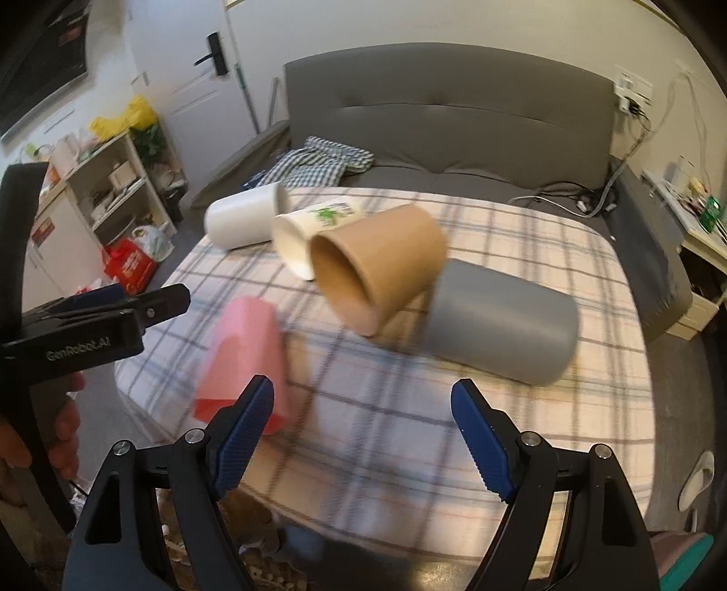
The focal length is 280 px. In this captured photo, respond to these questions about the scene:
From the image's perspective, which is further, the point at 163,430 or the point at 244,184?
the point at 244,184

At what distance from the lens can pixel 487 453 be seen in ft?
0.246

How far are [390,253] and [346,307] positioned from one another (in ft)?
0.261

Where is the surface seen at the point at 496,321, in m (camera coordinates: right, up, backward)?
(0.079, -0.010, -0.153)

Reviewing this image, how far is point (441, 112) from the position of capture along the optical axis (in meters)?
0.678

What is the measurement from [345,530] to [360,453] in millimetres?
56

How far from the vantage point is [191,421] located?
19.2 cm

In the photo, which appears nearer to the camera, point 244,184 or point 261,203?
point 261,203

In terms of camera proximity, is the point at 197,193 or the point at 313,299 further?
the point at 197,193

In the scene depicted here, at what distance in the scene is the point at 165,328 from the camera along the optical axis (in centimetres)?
26.6

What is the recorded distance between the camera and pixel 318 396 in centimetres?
19.9

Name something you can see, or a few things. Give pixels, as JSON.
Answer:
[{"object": "side table", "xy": [700, 237]}]

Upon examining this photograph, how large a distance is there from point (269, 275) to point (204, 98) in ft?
4.782

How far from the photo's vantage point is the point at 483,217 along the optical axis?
31.2 centimetres

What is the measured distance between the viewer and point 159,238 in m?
1.264

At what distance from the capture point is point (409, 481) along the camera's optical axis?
0.499 ft

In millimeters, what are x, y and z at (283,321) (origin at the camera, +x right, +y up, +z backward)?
(-73, -15, -250)

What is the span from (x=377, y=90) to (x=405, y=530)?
3.297ft
